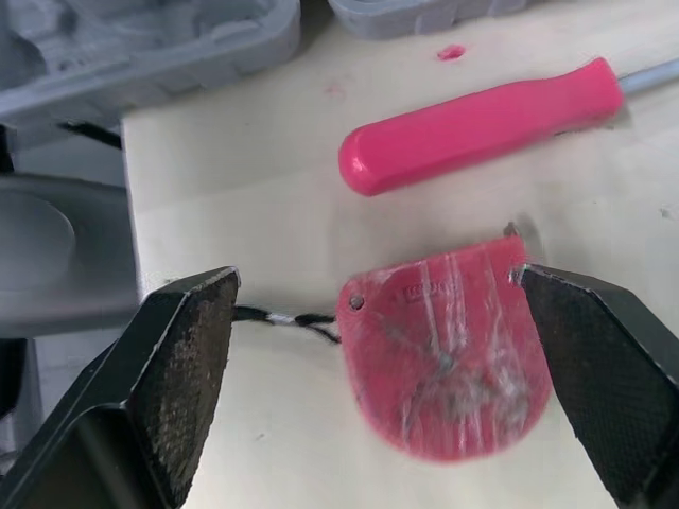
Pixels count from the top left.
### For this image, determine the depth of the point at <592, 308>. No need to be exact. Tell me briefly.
Depth: 7 cm.

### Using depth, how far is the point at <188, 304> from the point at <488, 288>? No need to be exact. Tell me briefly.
approx 8 cm

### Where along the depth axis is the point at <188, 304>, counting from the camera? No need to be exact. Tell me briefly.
Somewhere near 7 cm.

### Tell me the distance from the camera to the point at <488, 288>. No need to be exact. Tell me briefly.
Roughly 12 cm.

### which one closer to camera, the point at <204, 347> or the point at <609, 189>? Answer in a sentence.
I'd say the point at <204, 347>.

